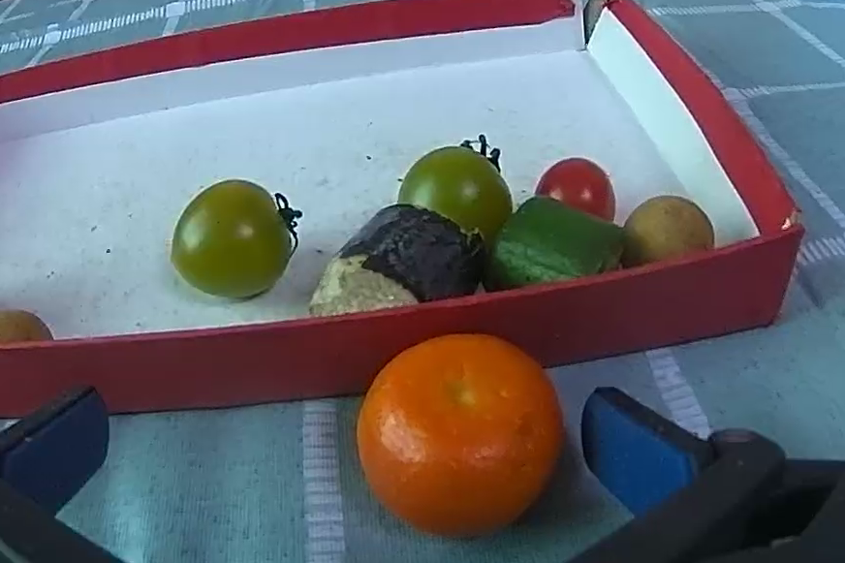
Operator: Compared to the red shallow box located at (x=56, y=174), is the orange located at (x=460, y=432) down or up on screen?
Robot: Down.
Operator: Which side is the orange located at (x=460, y=432) on compared to the red shallow box located at (x=56, y=174) in the image, right or left?
Robot: Right.
Operator: Do you think the orange located at (x=460, y=432) is narrow enough for the gripper fingers if they open to 20 millimeters?
Robot: No.
Operator: If the robot picked up the red shallow box located at (x=56, y=174) and carried it to the orange located at (x=460, y=432), would that object end up farther from the camera or closer to it than where it started?
Robot: Closer.
